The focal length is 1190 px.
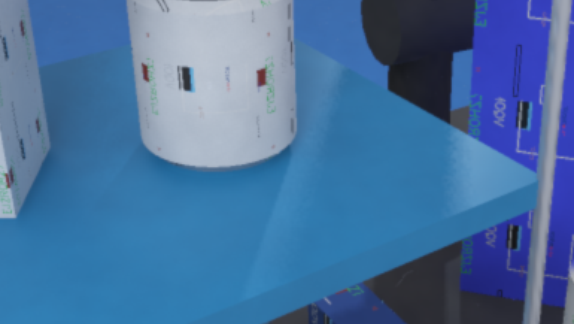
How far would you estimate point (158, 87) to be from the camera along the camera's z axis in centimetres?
58.8

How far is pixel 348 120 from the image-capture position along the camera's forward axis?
65.5cm

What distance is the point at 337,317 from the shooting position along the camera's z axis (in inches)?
35.37

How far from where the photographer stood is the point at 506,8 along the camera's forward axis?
0.860 meters

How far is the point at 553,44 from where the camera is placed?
0.554 meters

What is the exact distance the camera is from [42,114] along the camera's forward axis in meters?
0.619
